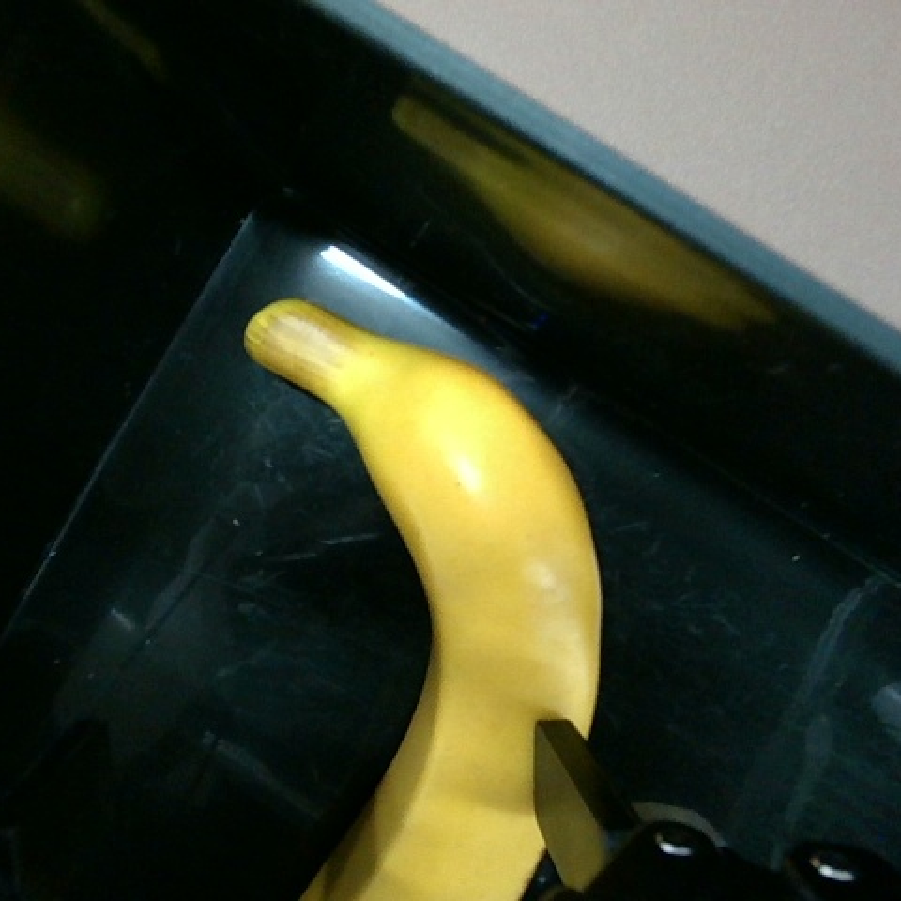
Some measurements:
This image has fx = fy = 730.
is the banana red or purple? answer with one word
yellow

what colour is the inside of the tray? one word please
black

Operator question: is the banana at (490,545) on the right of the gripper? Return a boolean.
true

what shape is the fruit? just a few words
long and curved

